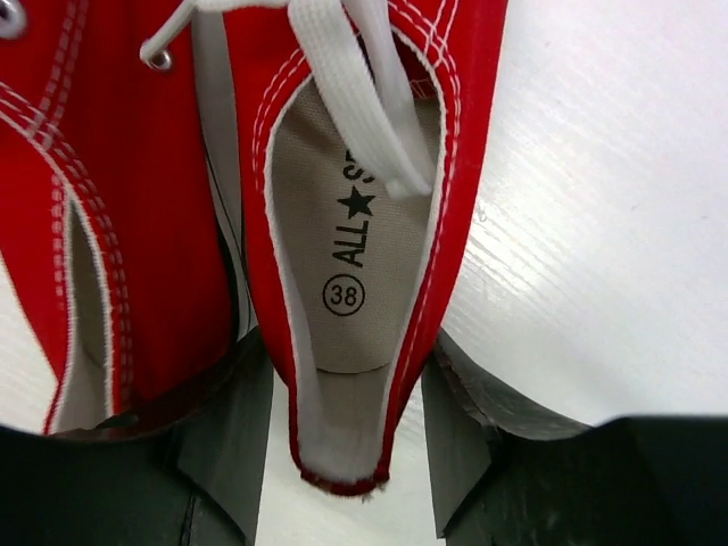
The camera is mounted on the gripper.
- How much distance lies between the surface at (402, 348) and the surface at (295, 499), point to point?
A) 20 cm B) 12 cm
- B
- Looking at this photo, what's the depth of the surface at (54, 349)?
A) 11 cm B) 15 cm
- A
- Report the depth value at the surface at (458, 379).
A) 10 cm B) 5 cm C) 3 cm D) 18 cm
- A
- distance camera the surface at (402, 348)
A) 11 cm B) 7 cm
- A
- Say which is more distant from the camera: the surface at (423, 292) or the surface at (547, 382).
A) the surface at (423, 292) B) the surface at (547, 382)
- B
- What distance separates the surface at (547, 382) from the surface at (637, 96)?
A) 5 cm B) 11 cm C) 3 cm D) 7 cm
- B
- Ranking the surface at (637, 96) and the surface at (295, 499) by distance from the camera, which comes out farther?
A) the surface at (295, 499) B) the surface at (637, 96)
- A
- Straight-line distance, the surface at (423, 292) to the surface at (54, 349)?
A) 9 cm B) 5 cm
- A
